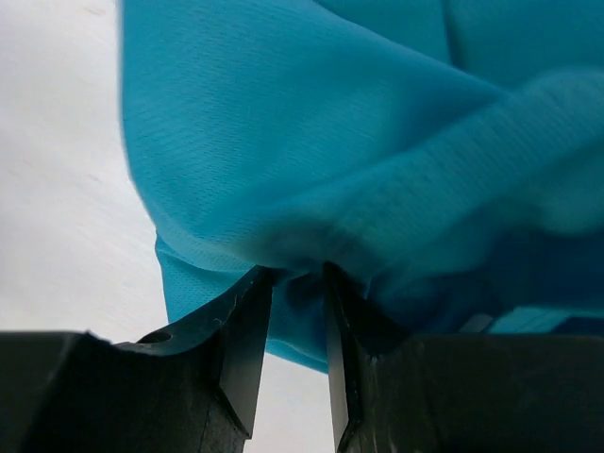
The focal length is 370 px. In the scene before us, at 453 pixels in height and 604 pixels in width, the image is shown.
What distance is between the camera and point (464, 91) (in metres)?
0.11

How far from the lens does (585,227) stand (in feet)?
0.37

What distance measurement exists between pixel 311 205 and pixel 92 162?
0.334 feet

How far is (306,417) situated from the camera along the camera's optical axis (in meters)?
0.20

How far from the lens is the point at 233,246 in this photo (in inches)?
5.05

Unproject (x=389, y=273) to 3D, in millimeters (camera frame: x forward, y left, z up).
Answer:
(130, -28, -17)

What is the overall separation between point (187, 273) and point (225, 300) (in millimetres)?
63

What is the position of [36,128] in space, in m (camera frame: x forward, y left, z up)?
(0.153, 0.115, 0.040)

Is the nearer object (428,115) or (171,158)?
(428,115)

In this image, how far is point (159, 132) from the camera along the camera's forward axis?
0.13 meters

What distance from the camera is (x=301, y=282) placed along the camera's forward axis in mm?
143

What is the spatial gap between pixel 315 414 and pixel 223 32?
185 mm

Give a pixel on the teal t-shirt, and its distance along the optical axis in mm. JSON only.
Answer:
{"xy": [311, 124], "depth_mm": 118}

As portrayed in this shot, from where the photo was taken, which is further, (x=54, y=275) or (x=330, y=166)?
(x=54, y=275)

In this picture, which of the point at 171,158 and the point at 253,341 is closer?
the point at 253,341

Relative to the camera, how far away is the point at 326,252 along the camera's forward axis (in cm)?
12.8

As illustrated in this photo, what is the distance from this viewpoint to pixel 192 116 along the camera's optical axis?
125 millimetres

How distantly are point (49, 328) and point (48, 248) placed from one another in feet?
0.19
